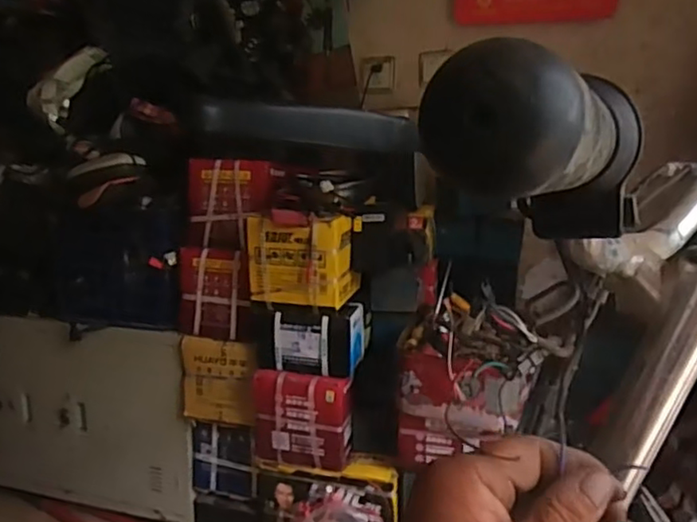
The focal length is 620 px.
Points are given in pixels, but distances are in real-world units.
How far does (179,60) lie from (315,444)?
1.096 meters

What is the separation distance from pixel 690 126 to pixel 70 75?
1566 millimetres

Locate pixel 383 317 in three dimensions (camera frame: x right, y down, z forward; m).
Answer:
(0.079, 0.129, 1.424)

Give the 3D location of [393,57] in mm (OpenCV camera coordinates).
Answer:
(120, -558, 1702)

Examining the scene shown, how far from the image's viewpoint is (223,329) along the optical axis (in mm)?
1373

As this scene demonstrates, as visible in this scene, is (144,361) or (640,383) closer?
(640,383)

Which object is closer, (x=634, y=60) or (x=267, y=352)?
(x=267, y=352)

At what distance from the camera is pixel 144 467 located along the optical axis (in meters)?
1.489

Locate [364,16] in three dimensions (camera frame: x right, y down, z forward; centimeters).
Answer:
(4.2, -66.7, 168.5)

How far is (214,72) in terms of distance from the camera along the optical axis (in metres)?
1.683

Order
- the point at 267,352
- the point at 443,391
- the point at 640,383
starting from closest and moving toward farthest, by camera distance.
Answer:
1. the point at 640,383
2. the point at 443,391
3. the point at 267,352

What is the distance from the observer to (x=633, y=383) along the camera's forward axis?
15.60 inches

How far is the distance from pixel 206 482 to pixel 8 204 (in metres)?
0.870

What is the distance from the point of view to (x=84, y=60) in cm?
156.3

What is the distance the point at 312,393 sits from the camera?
1.255 metres

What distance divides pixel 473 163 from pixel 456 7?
1.645 metres

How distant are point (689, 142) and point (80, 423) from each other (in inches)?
65.77

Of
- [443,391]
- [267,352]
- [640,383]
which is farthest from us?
[267,352]

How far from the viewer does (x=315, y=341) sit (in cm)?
127.2

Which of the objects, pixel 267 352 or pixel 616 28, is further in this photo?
pixel 616 28

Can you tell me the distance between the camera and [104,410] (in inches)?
58.81

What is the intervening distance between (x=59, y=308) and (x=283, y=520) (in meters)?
0.764

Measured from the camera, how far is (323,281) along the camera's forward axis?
4.050 ft
